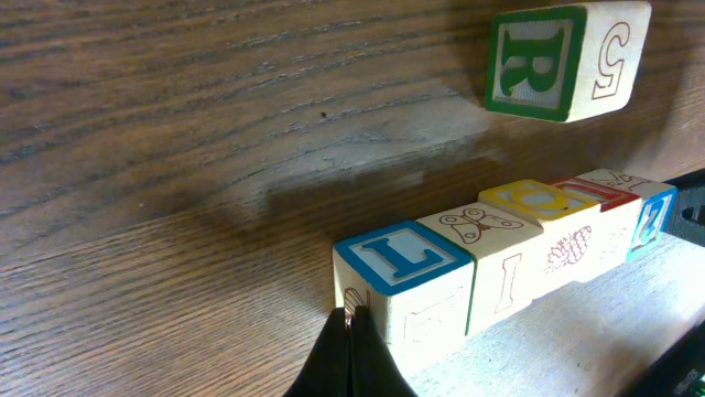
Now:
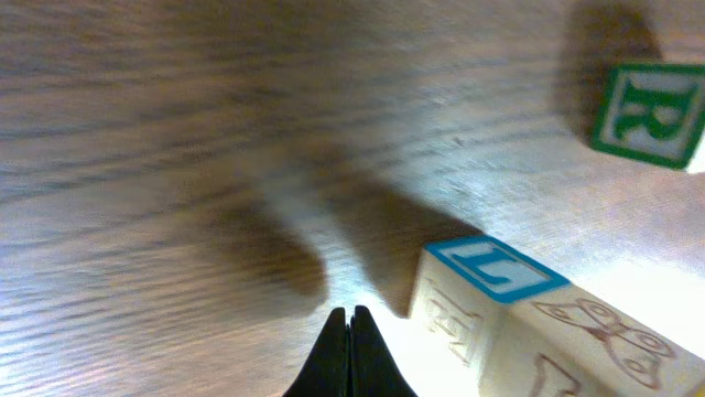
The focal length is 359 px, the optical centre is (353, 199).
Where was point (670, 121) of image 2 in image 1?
[546, 71]
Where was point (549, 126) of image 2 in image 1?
[430, 89]
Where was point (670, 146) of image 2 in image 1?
[549, 96]
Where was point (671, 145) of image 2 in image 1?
[550, 95]
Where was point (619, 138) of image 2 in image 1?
[507, 94]
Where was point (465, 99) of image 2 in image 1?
[320, 70]
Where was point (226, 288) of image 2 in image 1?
[72, 303]
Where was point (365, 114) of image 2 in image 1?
[197, 97]
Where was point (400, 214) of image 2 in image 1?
[271, 200]
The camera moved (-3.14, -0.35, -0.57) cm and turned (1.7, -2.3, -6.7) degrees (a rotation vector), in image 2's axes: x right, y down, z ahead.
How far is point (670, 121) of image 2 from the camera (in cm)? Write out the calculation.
In image 1: (546, 71)
Lens distortion: small
Corrected for the turn = (546, 71) rotated by (-1.7, 2.3, 6.7) degrees = (576, 104)
Shift in x = 576 - 670 = -94 px
Pixels from centre = 576 - 353 = 223 px
Depth = (focal length × move right - pixels from centre × move ahead) / shift = (359 × (-3.14) - 223 × (-0.57)) / (-94) = (-1127.26 - (-127.11)) / (-94) = -1000.15 / (-94) = 10.6 cm
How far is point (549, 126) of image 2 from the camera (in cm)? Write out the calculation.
In image 1: (430, 89)
Lens distortion: small
Corrected for the turn = (430, 89) rotated by (-1.7, 2.3, 6.7) degrees = (456, 110)
Shift in x = 456 - 549 = -93 px
Pixels from centre = 456 - 353 = 103 px
Depth = (focal length × move right - pixels from centre × move ahead) / shift = (359 × (-3.14) - 103 × (-0.57)) / (-93) = (-1127.26 - (-58.71)) / (-93) = -1068.55 / (-93) = 11.5 cm
